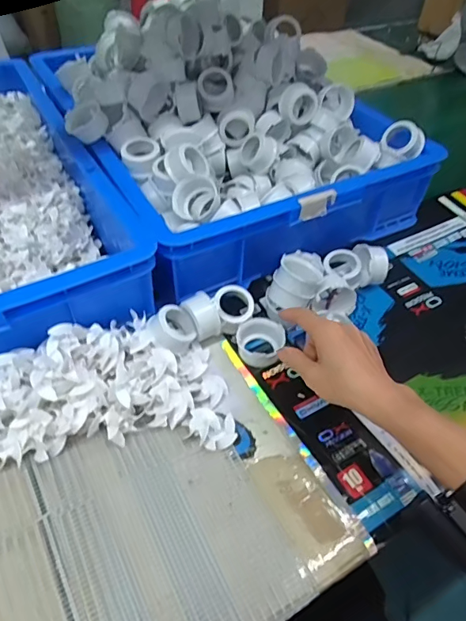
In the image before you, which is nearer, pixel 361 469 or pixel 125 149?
pixel 361 469

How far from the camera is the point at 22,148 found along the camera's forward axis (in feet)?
2.12

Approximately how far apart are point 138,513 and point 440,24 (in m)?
1.30

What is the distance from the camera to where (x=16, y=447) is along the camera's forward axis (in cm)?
42.6

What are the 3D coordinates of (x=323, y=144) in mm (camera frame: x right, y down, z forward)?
(131, -240, 657)

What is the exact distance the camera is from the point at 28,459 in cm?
43.3

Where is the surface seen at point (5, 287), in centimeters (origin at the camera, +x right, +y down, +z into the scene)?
(-26.1, -2.7, 52.7)

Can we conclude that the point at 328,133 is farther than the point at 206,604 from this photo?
Yes

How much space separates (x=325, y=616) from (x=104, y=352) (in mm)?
387

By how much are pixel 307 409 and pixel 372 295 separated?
0.20 m

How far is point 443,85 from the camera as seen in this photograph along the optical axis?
1193mm

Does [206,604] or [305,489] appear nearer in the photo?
[206,604]

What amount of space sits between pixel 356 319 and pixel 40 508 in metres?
0.40

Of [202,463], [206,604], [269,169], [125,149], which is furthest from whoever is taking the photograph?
[269,169]

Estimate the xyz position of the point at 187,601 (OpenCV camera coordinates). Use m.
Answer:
(-0.035, 0.225, 0.360)

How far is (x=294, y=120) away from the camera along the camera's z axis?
65.3 centimetres

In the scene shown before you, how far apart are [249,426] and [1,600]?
24.6 centimetres

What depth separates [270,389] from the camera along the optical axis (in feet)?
1.62

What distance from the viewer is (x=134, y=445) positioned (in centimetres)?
44.8

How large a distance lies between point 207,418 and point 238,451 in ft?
0.14

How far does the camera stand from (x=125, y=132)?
591 millimetres

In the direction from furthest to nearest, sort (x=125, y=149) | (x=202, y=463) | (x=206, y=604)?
(x=125, y=149) → (x=202, y=463) → (x=206, y=604)

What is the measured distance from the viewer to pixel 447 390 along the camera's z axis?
1.620 ft
